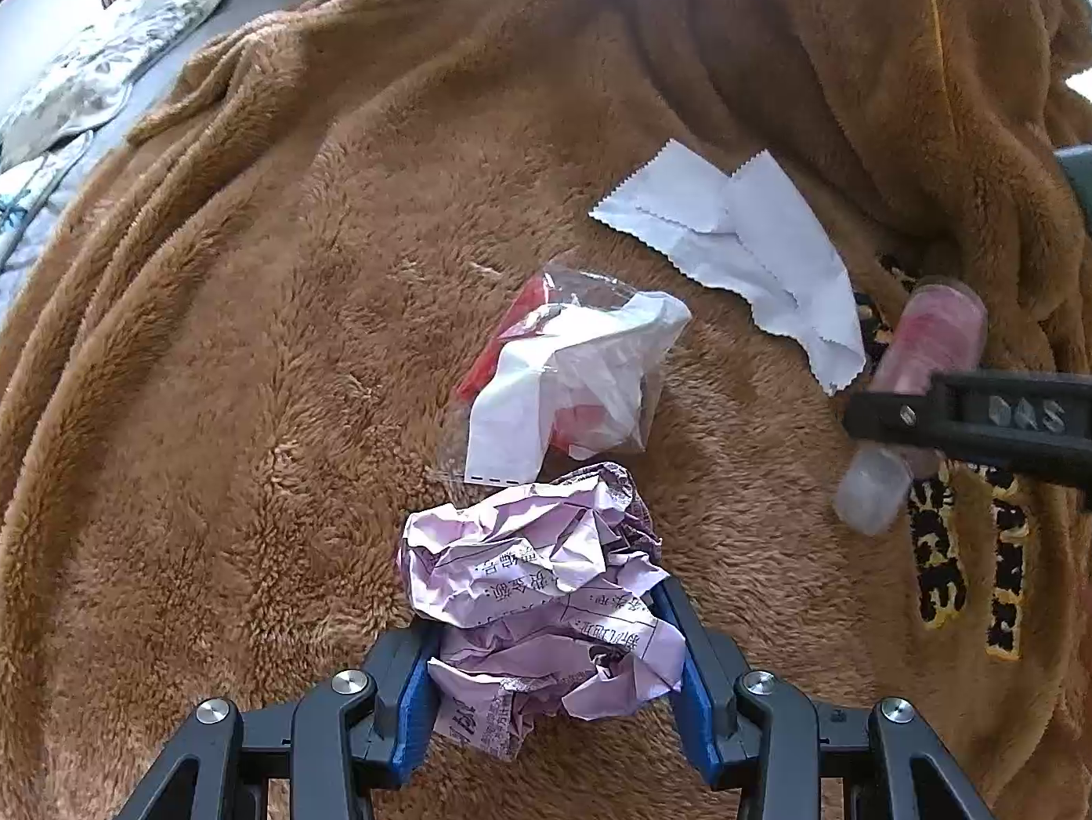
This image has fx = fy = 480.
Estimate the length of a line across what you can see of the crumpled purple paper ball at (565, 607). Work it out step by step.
Real size ≈ 4.6 cm
Endpoints: (441, 640), (659, 584)
Apparent size = √((659 − 441)² + (640 − 584)²) = 225 px
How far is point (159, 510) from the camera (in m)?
0.14
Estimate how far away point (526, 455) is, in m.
0.13
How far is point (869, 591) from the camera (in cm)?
16.0
